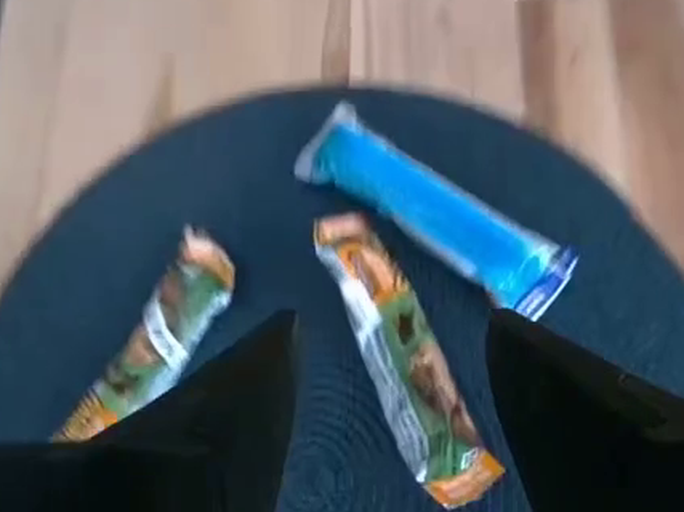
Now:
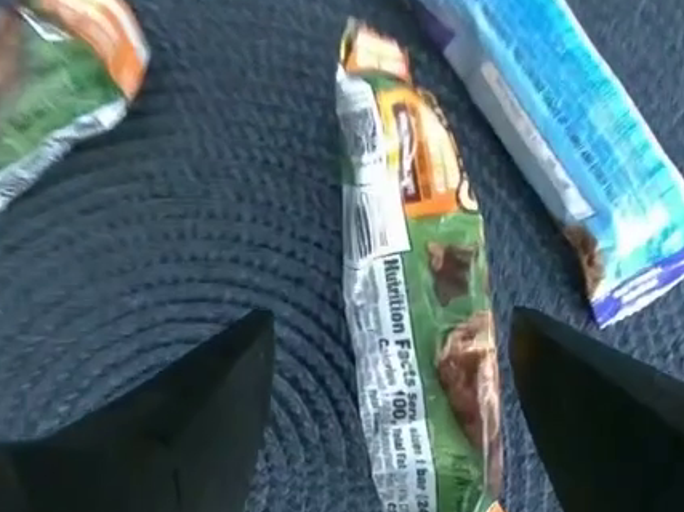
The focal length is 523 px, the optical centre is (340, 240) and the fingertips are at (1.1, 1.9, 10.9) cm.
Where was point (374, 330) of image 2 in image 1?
[376, 367]
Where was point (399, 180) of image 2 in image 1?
[364, 288]
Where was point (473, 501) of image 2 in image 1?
[446, 444]
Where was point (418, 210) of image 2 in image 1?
[380, 299]
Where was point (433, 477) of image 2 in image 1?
[425, 439]
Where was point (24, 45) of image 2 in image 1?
[183, 280]
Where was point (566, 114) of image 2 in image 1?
[441, 226]
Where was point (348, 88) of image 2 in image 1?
[322, 256]
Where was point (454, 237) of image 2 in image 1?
[401, 306]
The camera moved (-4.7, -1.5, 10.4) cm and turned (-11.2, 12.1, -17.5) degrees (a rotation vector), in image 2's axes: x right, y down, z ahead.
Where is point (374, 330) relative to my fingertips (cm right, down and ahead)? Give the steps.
In image 1: (376, 367)
Lens distortion: small
Corrected for the turn = (376, 367) rotated by (11.2, -12.1, 17.5) degrees = (243, 253)
Parallax in x = 243 - 374 = -131 px
Pixels from centre = 243 - 340 = -97 px
Depth = (focal length * move right - pixels from centre * move ahead) / parallax = (523 * (-4.7) - (-97) * 10.4) / (-131) = (-2458.1 - (-1008.8)) / (-131) = -1449.3 / (-131) = 11.1 cm
Right of the camera = (x - centre x) * depth / focal length = (374 - 340) * 11.1 / 523 = 0.7 cm
Down from the camera = (y - centre y) * depth / focal length = (330 - 240) * 11.1 / 523 = 1.9 cm
Offset = (right, down, depth) - fingertips = (0.7, 1.9, 11.1) - (1.1, 1.9, 10.9) = (-0.4, 0.0, 0.2) cm
Between the fingers? yes
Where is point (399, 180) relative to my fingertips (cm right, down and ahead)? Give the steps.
In image 1: (364, 288)
Lens distortion: small
Corrected for the turn = (364, 288) rotated by (11.2, -12.1, 17.5) degrees = (254, 175)
Parallax in x = 254 - 399 = -145 px
Pixels from centre = 254 - 340 = -86 px
Depth = (focal length * move right - pixels from centre * move ahead) / parallax = (523 * (-4.7) - (-86) * 10.4) / (-145) = (-2458.1 - (-894.4)) / (-145) = -1563.7 / (-145) = 10.8 cm
Right of the camera = (x - centre x) * depth / focal length = (399 - 340) * 10.8 / 523 = 1.2 cm
Down from the camera = (y - centre y) * depth / focal length = (180 - 240) * 10.8 / 523 = -1.2 cm
Offset = (right, down, depth) - fingertips = (1.2, -1.2, 10.8) - (1.1, 1.9, 10.9) = (0.1, -3.1, -0.1) cm
Between the fingers? no
